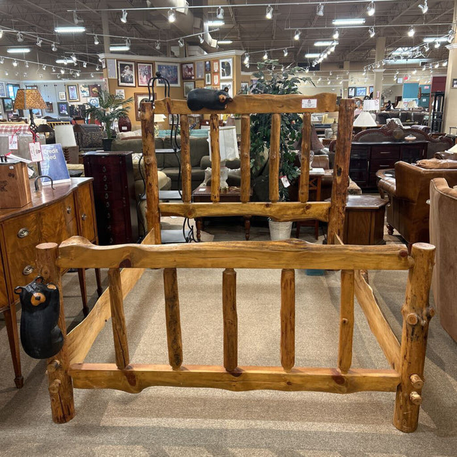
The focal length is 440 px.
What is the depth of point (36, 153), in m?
2.92
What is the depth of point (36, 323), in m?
1.61
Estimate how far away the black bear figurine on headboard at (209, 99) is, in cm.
298.0
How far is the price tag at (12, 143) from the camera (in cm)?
283.0
